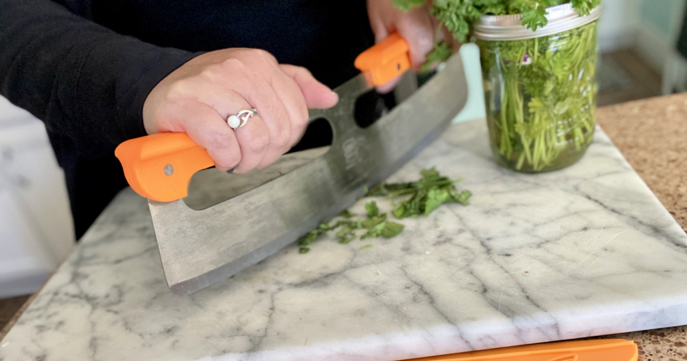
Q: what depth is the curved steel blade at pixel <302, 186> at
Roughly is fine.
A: 22 in.
